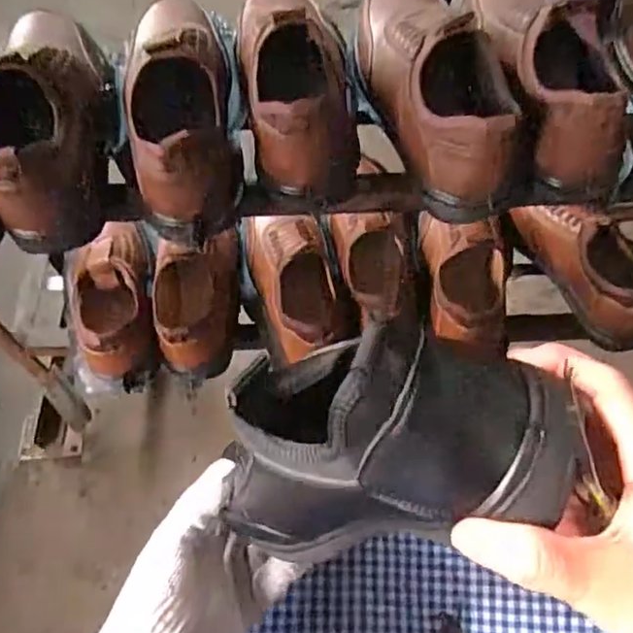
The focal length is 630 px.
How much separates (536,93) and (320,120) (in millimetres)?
176

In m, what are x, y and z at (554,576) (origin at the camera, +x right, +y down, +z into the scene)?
(0.084, 0.092, 0.220)

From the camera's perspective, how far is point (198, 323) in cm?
75.7

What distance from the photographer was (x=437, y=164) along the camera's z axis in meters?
0.51

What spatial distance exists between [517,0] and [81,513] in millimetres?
933

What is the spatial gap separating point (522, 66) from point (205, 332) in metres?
0.45

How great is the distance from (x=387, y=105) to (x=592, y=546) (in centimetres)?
43.1

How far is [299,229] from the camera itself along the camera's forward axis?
79.9cm

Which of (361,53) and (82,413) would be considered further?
(82,413)

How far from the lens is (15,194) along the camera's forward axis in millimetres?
504

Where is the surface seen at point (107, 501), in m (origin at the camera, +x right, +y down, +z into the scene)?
(-0.337, 0.298, 1.020)

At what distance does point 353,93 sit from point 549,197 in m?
0.21

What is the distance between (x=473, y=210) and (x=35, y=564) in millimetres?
880

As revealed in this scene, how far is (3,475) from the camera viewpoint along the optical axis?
3.419 ft

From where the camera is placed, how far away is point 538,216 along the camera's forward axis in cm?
79.6

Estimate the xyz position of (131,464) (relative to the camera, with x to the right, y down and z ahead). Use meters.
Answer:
(-0.302, 0.242, 1.036)

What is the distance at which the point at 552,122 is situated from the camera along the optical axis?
0.50 meters

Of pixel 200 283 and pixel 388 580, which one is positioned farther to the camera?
pixel 200 283

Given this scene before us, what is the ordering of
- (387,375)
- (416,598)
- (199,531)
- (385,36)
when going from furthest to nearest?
(385,36), (416,598), (199,531), (387,375)

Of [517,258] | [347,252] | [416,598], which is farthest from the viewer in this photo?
[517,258]

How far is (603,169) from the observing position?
497 millimetres

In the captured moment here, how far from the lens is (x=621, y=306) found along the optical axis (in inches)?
27.99

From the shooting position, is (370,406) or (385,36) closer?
(370,406)
